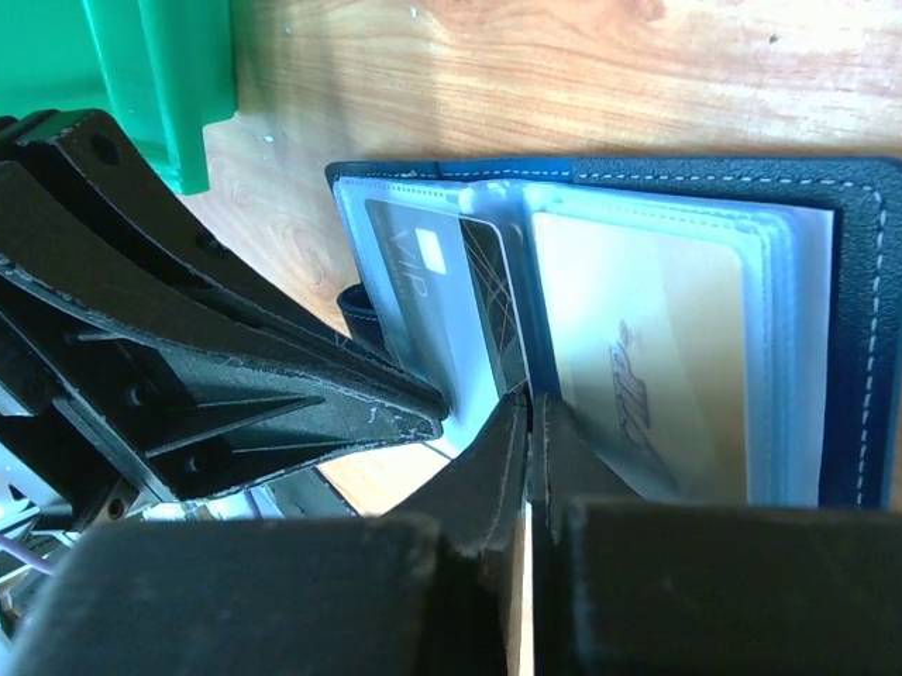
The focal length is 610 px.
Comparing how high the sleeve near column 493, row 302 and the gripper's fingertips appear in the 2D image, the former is higher.
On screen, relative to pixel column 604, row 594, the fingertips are higher.
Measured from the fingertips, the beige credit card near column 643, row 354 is 0.048 m away.
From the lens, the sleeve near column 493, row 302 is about 0.141 m away.
